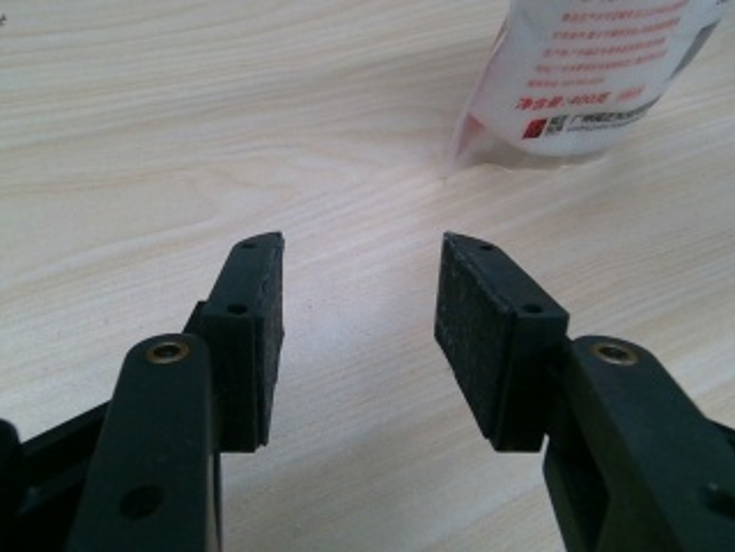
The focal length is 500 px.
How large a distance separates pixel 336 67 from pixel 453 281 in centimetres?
17.1

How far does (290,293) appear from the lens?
162 millimetres

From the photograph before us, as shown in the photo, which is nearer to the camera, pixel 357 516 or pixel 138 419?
pixel 138 419

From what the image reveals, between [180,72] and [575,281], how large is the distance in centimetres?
18.7

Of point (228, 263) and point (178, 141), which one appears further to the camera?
point (178, 141)

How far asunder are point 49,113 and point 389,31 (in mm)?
171

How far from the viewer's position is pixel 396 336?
15.9cm

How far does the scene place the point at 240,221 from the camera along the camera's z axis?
0.575ft

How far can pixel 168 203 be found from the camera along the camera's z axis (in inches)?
6.86

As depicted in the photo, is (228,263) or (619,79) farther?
(619,79)

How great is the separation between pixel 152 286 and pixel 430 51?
0.616ft

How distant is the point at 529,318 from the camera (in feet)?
0.26

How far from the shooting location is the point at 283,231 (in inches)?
6.93

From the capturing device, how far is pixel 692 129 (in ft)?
0.84

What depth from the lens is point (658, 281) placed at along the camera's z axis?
0.631 ft

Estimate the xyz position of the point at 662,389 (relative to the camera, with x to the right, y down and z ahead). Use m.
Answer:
(0.039, 0.015, 0.069)

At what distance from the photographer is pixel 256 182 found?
187 mm

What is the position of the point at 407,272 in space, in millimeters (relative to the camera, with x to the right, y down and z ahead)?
(13, -1, 175)

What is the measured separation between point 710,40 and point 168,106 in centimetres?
31.6

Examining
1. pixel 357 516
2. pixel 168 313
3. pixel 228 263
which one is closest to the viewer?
pixel 228 263

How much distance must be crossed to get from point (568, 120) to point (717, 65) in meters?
0.17

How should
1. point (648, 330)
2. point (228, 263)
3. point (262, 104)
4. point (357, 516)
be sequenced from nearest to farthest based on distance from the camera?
1. point (228, 263)
2. point (357, 516)
3. point (648, 330)
4. point (262, 104)

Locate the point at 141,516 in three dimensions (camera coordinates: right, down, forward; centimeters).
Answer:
(-2.3, 2.5, 4.9)
